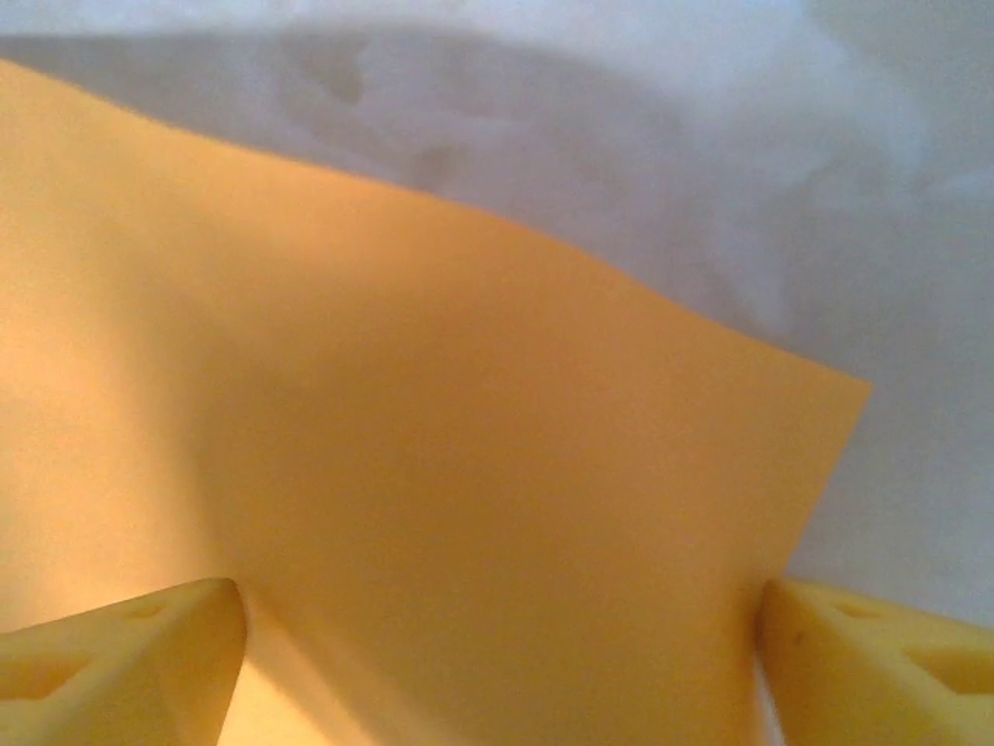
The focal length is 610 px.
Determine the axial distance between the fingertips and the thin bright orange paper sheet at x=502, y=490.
0.4 in
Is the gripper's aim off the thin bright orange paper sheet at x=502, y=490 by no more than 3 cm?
yes
